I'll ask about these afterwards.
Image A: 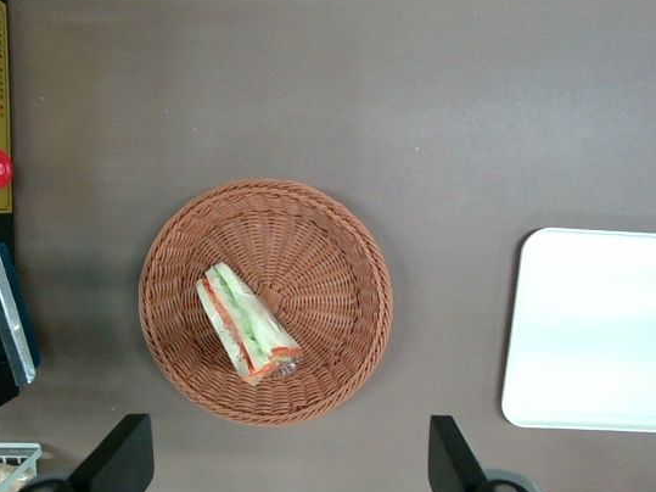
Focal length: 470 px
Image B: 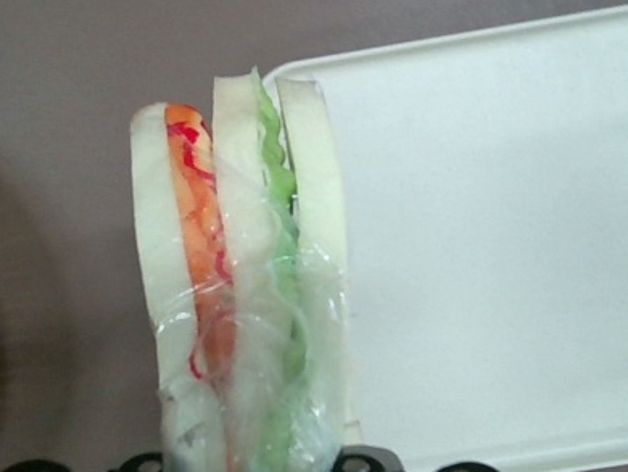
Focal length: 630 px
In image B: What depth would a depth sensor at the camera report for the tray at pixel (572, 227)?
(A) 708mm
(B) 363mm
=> (B)
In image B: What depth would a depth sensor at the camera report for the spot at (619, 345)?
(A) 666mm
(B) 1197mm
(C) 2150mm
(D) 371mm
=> (D)
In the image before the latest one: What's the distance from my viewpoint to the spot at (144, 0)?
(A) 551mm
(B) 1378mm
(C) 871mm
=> (A)
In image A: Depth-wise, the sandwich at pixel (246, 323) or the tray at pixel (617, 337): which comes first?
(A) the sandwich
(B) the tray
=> (A)
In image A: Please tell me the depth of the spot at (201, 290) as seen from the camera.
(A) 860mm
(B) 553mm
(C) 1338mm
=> (B)
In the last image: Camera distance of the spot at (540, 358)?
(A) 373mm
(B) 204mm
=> (A)
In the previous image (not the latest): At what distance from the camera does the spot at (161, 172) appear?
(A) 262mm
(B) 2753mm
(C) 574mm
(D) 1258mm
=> (C)
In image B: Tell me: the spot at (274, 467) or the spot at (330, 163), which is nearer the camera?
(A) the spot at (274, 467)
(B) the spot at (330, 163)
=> (A)
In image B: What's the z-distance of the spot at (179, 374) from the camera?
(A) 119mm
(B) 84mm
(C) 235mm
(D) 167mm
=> (A)
